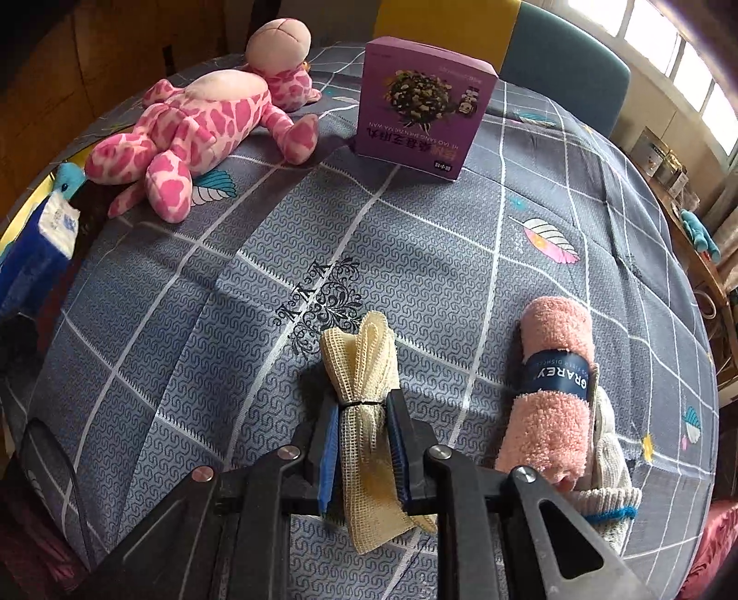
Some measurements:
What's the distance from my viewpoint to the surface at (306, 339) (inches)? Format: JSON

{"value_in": 5.8}

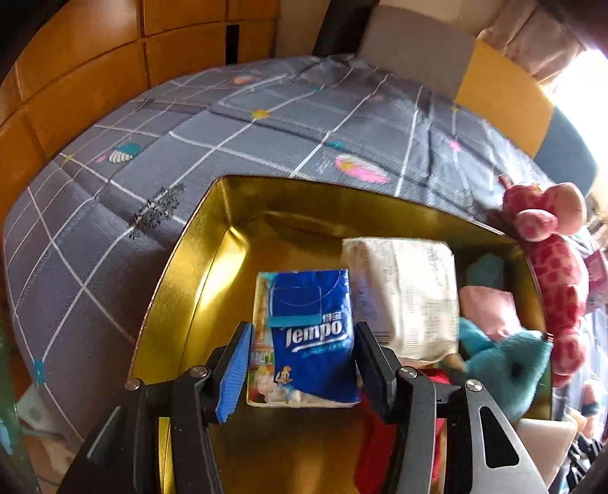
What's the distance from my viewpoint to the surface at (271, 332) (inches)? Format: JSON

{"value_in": 4.5}

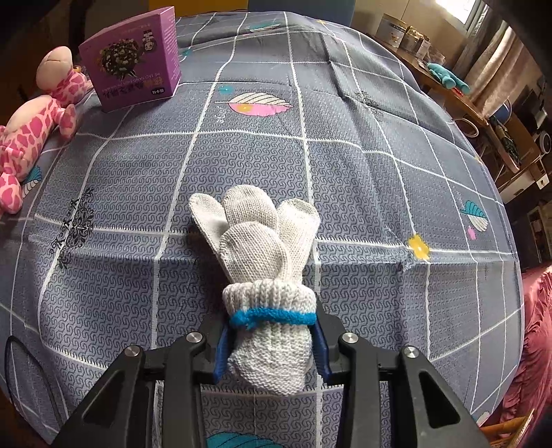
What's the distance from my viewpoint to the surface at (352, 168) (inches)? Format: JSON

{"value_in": 6.8}

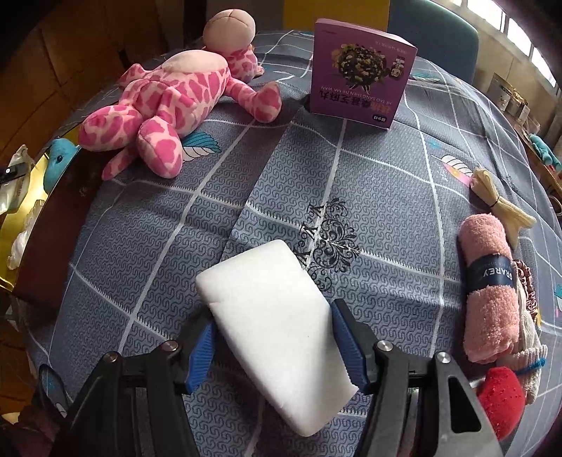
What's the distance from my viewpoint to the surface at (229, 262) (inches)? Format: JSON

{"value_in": 4.5}

